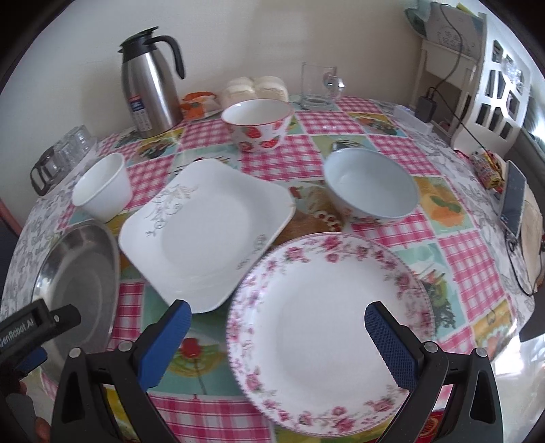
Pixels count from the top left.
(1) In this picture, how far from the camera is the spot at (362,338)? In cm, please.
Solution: 16.4
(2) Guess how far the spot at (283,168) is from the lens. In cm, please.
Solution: 29.4
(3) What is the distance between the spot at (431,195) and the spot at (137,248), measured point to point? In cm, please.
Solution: 42.4
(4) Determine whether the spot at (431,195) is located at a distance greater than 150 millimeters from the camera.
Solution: Yes
